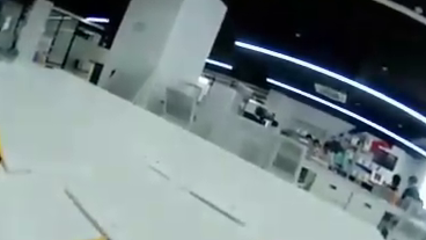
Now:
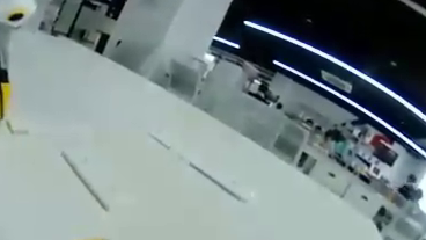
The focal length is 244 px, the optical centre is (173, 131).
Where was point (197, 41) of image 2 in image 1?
[190, 65]
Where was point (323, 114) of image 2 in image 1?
[320, 127]
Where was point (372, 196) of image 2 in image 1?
[375, 203]
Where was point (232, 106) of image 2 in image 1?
[228, 129]
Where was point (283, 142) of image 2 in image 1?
[281, 159]
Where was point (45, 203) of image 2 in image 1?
[49, 239]
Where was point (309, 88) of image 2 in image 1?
[304, 103]
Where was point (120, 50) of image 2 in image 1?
[115, 79]
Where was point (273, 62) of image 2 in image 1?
[267, 79]
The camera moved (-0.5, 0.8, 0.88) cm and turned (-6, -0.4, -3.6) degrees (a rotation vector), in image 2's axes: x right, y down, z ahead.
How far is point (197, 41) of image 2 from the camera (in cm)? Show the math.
Same point in image 1: (190, 65)
Lens distortion: too large to triangulate
Depth ≈ 325.3 cm
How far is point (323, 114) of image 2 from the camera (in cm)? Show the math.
Same point in image 1: (320, 127)
Lens distortion: too large to triangulate
Depth ≈ 444.0 cm
